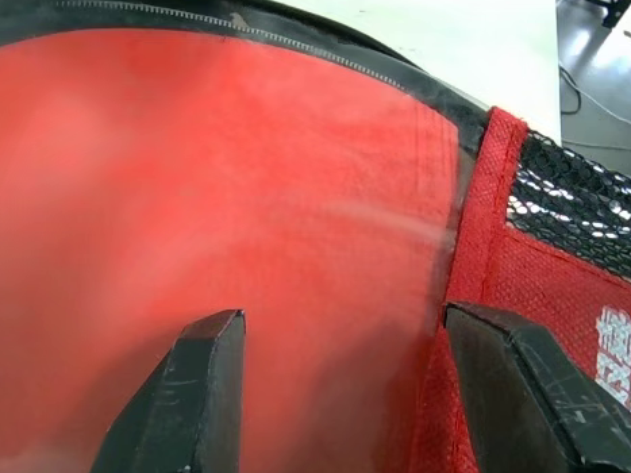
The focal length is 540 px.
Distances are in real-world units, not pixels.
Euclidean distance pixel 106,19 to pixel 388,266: 12cm
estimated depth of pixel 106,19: 17cm
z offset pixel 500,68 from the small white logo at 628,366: 9cm
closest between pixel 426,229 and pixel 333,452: pixel 333,452
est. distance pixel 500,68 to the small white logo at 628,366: 14cm
